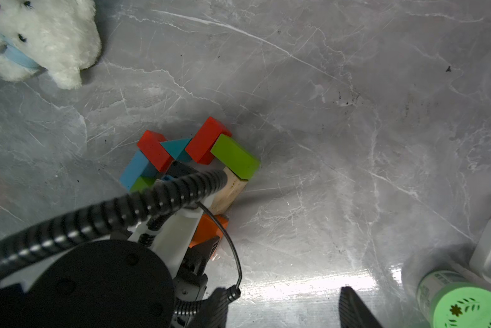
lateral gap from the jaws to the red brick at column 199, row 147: Left 108 mm.
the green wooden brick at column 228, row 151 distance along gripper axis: 212 mm.
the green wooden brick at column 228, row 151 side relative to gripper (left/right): Left.
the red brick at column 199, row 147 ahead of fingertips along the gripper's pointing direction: 225 mm.
